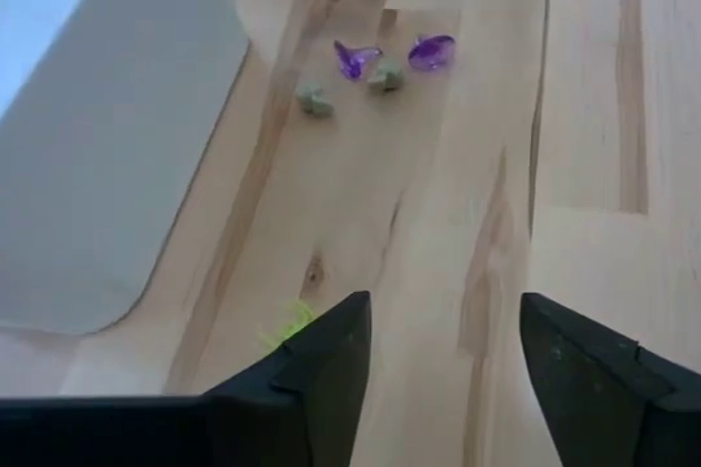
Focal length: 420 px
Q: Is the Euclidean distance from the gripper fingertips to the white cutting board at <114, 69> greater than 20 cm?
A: no
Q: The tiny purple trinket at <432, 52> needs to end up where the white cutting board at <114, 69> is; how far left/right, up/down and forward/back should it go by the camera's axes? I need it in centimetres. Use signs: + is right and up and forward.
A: -11.5, -3.3, -6.2
